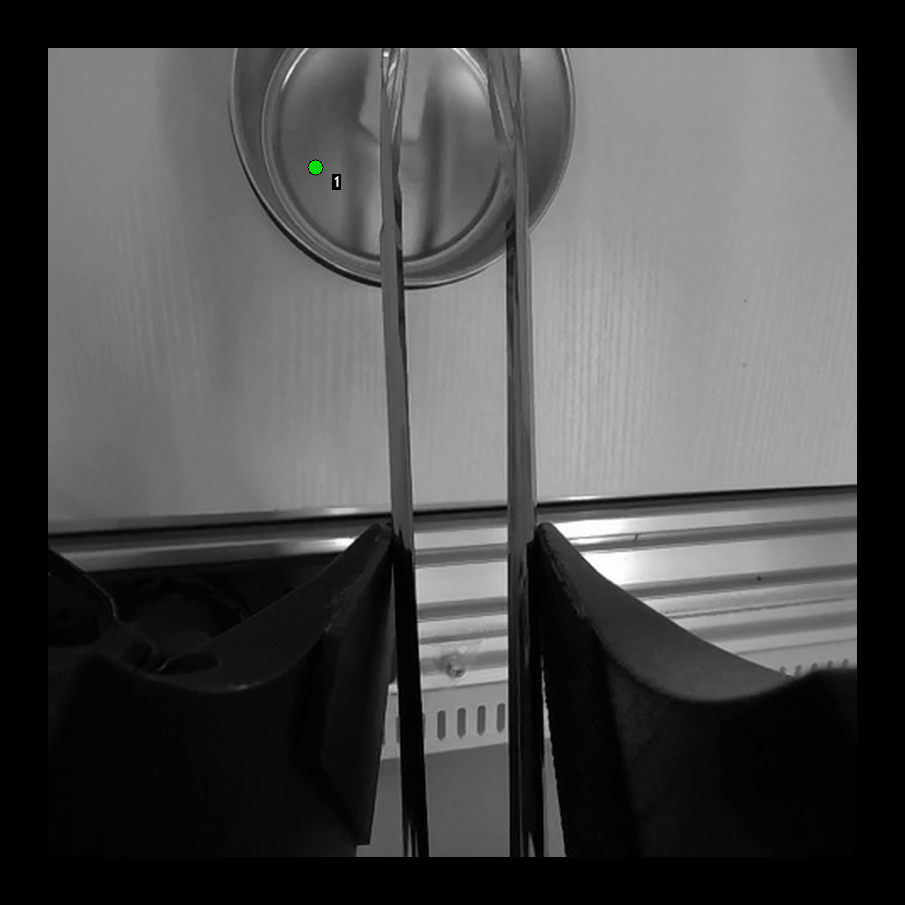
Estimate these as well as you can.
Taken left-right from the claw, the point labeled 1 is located 2.5 in to the left.
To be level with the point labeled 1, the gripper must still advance 7.3 in.
